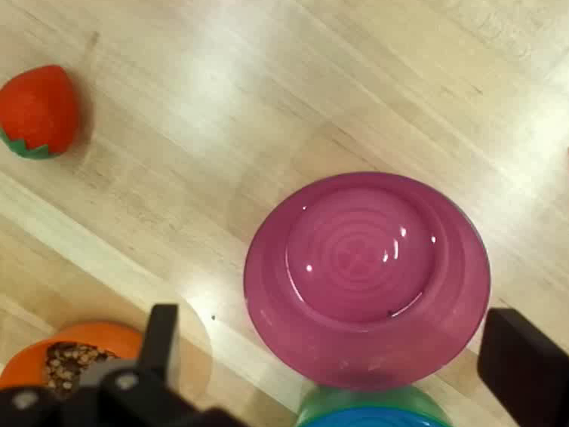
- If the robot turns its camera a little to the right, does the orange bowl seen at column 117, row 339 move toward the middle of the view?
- no
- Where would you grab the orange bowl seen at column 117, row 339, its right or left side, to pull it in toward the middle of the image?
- right
